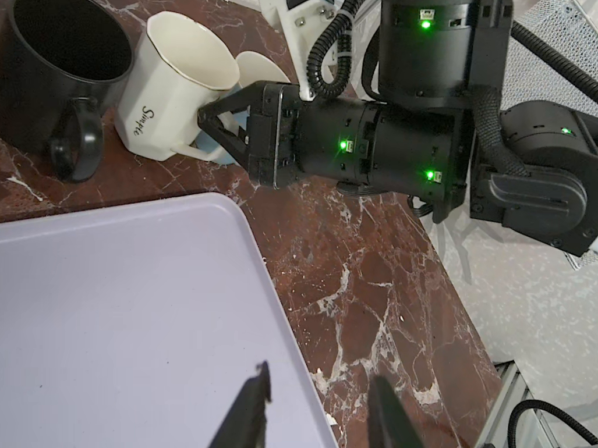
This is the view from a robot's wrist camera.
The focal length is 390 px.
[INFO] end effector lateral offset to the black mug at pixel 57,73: 17.1 cm left
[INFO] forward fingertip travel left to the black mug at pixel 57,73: 19.7 cm
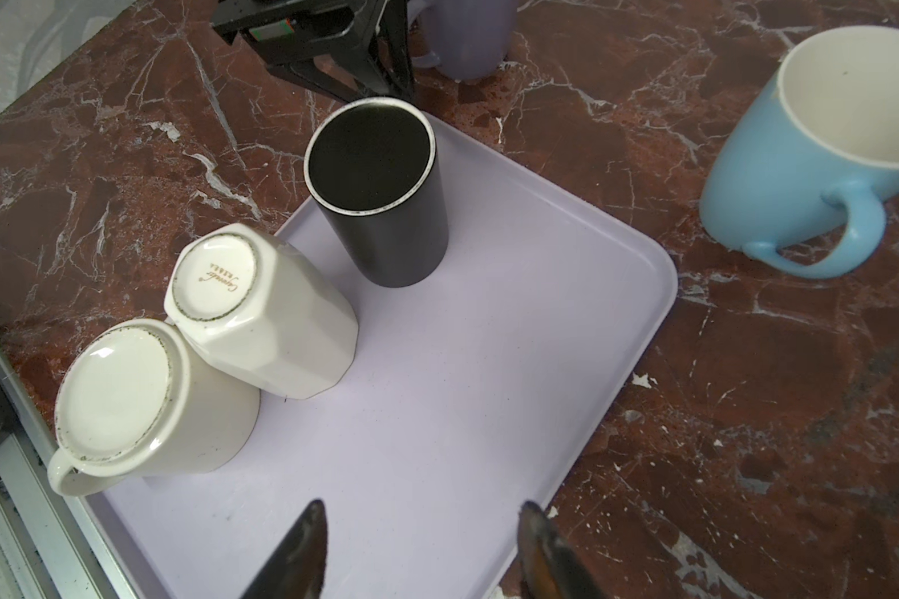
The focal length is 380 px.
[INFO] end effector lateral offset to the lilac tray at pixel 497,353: 5.4 cm right
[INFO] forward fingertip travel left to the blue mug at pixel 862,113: 17.7 cm
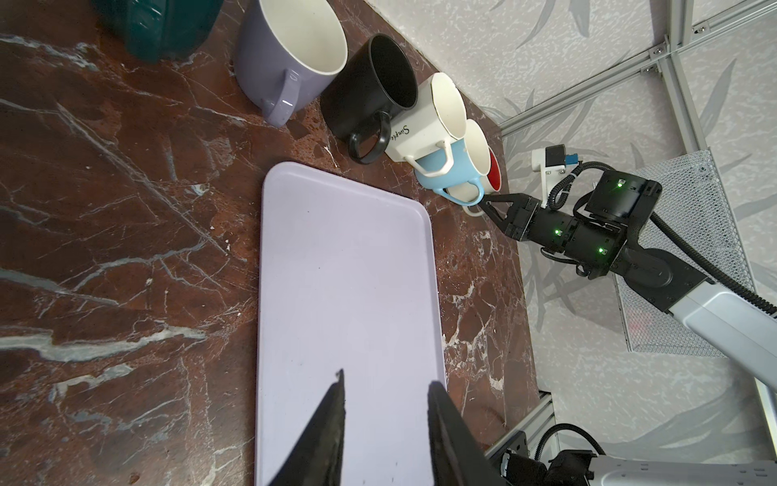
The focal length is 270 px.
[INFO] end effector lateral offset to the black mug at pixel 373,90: 1.4 cm left
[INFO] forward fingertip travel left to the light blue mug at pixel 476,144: 40.2 cm
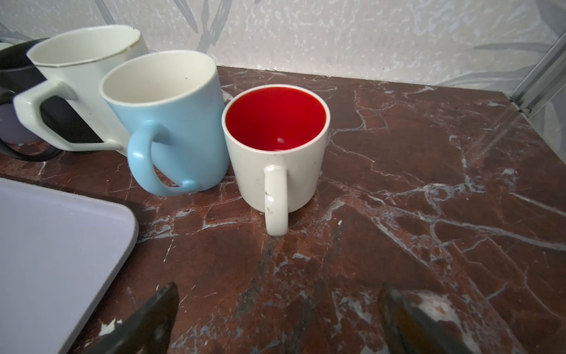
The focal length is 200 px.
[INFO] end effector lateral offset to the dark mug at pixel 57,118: 23.9 cm left
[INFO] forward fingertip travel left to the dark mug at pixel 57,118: 15.5 cm
